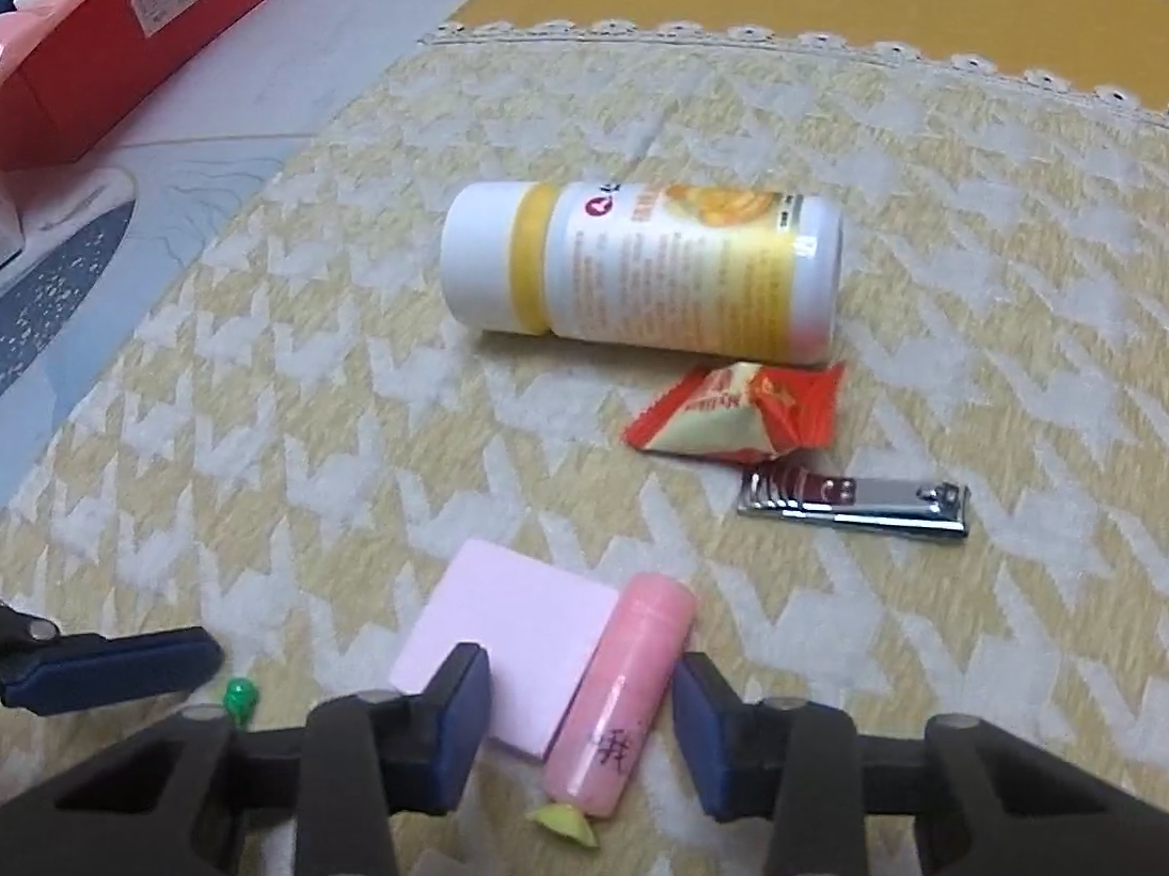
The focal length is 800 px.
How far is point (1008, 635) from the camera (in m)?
0.16
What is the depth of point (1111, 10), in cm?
31.0
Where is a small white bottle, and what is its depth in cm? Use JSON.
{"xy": [722, 272], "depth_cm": 18.8}
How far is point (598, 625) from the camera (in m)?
0.17
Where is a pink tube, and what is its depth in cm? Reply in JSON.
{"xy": [591, 759], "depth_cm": 15.4}
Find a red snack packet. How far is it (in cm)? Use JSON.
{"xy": [746, 412], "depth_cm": 18.4}
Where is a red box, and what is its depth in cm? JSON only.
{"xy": [106, 56], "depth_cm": 42.3}
